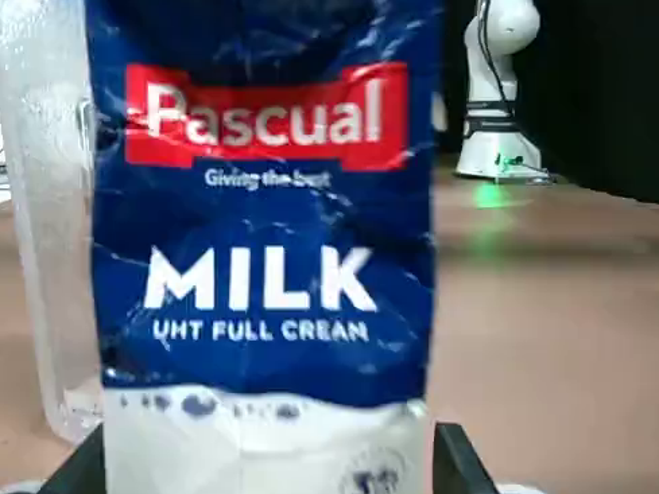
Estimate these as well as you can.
Find the milk. Give the pixel, then the depth in centimetres. Answer: (x=263, y=255), 8.9 cm
Which is nearer in depth, the spot at (x=123, y=365) or the spot at (x=615, y=487)? Answer: The spot at (x=123, y=365).
At what distance from the camera does the spot at (x=516, y=354) appear? Answer: 38.8 cm.
